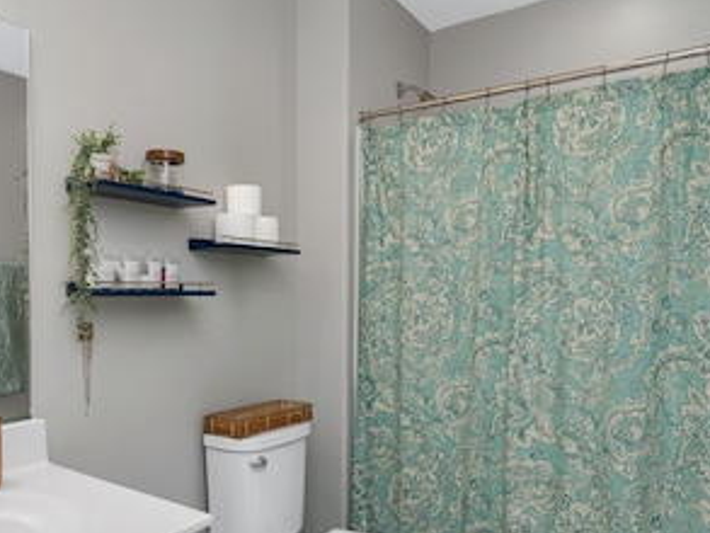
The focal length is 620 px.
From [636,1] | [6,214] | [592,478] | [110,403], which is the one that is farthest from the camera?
[636,1]

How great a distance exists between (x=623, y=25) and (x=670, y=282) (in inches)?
47.2

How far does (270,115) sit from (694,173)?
1.30 meters

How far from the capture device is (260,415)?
6.29 feet

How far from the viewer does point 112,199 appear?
5.32 feet

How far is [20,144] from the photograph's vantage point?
1.39 meters

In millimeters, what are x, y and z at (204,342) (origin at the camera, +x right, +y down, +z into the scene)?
(-486, 245, 1911)

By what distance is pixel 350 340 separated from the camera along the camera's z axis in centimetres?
226

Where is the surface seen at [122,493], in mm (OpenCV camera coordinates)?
(-488, 473, 1207)

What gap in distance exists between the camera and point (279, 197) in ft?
7.50

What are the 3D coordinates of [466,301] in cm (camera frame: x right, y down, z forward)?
(34, 12, 213)

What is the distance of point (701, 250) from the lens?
1830 millimetres

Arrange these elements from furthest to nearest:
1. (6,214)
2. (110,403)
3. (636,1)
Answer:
1. (636,1)
2. (110,403)
3. (6,214)

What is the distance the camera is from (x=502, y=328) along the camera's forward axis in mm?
2063

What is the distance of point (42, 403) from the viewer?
141cm

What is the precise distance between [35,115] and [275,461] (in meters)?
1.21

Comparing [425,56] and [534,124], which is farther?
[425,56]

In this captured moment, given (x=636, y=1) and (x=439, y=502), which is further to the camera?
(x=636, y=1)

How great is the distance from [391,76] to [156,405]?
1.59 meters

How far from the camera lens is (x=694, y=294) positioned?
183 cm

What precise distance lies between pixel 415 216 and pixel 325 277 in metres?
0.38

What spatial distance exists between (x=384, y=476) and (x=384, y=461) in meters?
0.05

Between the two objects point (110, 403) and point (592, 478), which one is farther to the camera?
point (592, 478)
